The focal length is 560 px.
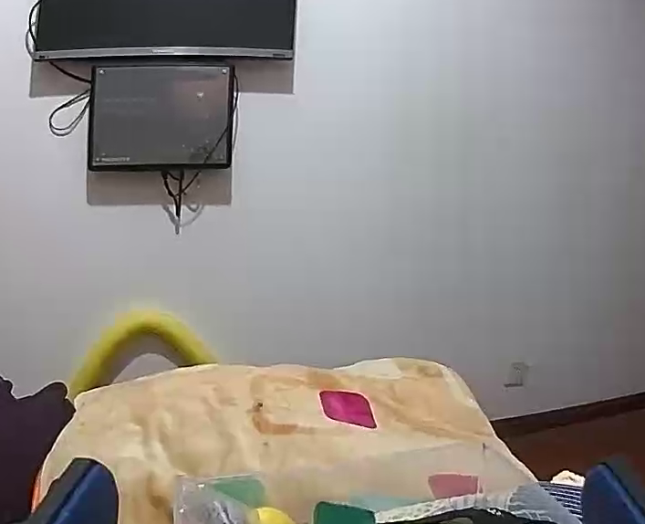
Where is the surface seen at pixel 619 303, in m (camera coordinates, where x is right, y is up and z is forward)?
(1.208, -0.153, 2.056)

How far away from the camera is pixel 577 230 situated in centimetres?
192.8

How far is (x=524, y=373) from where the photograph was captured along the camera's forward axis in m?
1.969

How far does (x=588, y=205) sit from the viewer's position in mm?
1930

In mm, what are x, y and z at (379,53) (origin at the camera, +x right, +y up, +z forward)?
(169, 638, 1626)

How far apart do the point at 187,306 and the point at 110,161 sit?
18.57 inches

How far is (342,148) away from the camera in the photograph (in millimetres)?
1643

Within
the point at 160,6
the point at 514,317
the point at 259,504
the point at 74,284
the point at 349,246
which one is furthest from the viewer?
the point at 514,317

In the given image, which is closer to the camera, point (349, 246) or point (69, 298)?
point (69, 298)

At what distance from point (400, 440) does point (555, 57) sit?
5.174ft

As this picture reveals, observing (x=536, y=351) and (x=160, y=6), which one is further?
(x=536, y=351)

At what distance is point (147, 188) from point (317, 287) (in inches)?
22.91

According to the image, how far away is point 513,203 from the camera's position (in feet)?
6.010

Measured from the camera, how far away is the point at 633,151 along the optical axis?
1957 mm

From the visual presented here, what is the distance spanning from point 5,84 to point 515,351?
189.4 cm

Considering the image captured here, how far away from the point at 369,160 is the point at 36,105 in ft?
3.248

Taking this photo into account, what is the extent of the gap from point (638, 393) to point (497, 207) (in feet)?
3.909

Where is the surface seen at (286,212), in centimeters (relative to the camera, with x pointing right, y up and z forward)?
(-10.3, 14.5, 162.8)

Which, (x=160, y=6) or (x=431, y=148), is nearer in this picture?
(x=160, y=6)

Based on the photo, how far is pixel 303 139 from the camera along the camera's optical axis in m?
1.608

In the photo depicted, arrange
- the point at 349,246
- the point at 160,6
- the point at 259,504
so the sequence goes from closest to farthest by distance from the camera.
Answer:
the point at 259,504, the point at 160,6, the point at 349,246

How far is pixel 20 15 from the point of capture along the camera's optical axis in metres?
1.324

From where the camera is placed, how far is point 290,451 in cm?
73.6
